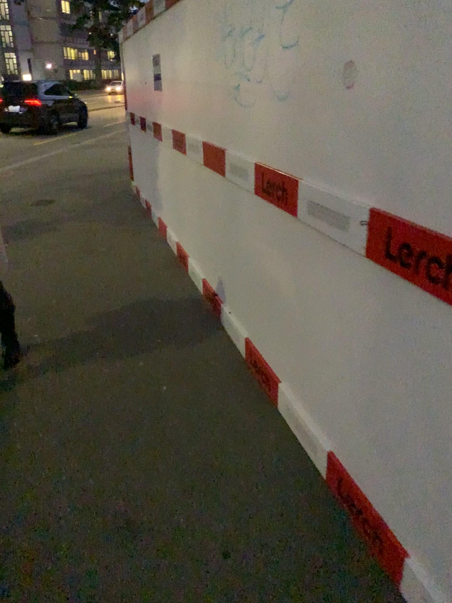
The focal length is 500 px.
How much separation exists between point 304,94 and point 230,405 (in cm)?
147

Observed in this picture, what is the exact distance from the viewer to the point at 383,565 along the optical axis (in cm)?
158

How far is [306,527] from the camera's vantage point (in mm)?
1791

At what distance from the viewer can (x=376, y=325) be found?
1.51 metres

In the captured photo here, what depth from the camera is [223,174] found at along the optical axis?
2.88 metres

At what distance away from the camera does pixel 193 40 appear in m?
3.16

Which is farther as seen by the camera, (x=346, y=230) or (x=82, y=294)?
(x=82, y=294)

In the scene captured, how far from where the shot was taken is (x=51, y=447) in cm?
221

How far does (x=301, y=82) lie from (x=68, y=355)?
2.03 metres

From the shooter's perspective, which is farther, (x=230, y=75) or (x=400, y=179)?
(x=230, y=75)

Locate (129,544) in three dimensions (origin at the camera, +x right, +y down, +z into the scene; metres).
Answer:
(-0.33, 0.87, 1.74)

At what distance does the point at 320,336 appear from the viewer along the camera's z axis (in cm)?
191

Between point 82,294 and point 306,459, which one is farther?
point 82,294

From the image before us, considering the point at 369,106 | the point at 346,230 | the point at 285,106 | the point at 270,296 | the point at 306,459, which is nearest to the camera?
the point at 369,106

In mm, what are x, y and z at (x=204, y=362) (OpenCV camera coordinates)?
(-116, 388, 2854)

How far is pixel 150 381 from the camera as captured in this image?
106 inches

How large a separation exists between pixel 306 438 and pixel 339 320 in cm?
63

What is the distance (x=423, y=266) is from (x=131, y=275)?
3222 mm

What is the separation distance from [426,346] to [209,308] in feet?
7.34

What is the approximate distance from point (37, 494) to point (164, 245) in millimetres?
3215

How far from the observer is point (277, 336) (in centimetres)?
236

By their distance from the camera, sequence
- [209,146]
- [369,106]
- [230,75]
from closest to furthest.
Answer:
[369,106]
[230,75]
[209,146]

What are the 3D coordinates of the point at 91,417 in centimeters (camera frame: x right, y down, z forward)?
(-64, 59, 241)
